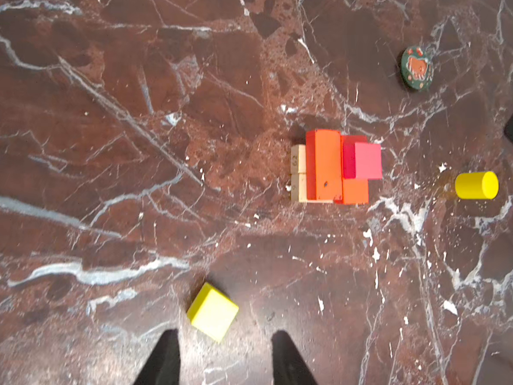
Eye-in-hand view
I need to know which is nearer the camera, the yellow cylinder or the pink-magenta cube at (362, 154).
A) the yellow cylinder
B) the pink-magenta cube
B
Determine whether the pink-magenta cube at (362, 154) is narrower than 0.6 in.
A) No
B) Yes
A
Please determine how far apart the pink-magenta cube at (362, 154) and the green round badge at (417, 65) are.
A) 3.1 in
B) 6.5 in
B
